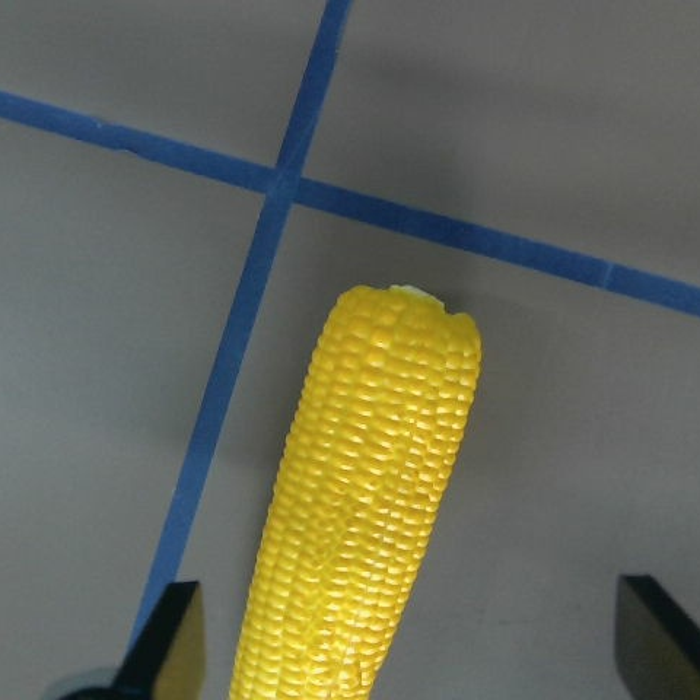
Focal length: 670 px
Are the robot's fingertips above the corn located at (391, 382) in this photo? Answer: No.
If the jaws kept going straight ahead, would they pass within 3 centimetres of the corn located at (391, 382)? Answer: No.
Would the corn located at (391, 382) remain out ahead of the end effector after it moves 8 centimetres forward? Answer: No.
